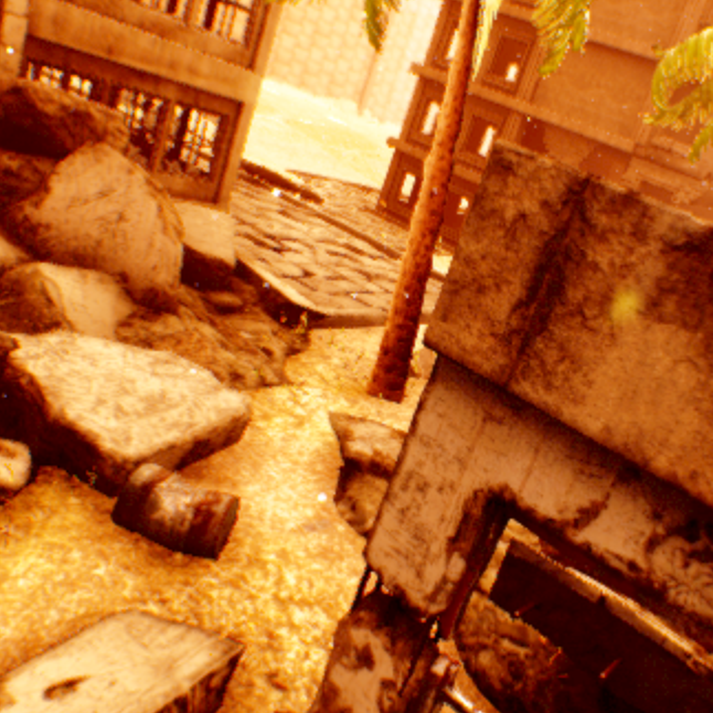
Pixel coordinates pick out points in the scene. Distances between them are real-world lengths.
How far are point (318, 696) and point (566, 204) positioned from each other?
7.04 ft

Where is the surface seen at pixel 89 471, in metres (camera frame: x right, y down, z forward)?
(-2.18, 0.99, 6.60)

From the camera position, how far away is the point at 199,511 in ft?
19.6

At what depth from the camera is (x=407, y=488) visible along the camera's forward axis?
2.48 m

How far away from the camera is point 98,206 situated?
9.39 meters

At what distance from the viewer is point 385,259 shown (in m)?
19.8

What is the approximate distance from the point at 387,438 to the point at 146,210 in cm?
421

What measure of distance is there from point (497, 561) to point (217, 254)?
666 centimetres

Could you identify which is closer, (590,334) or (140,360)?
(590,334)

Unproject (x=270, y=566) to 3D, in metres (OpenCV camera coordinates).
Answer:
(-0.66, 1.79, 6.27)

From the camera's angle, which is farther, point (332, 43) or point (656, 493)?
point (332, 43)

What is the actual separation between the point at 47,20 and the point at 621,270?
13.8 m

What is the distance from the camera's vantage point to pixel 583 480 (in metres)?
2.04

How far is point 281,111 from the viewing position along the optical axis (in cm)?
4588

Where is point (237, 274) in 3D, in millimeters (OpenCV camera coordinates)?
(-1836, -1349, 12385)

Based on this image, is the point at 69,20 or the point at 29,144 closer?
the point at 29,144

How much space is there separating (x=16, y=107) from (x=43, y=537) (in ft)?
21.5

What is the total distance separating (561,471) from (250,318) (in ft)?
30.8

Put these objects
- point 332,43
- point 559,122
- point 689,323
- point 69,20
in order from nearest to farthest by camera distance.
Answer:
point 689,323
point 69,20
point 559,122
point 332,43

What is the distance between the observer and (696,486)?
5.69ft

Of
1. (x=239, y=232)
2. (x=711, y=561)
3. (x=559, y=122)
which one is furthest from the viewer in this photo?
(x=559, y=122)

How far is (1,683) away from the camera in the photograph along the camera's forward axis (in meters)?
4.66

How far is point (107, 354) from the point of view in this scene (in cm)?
742
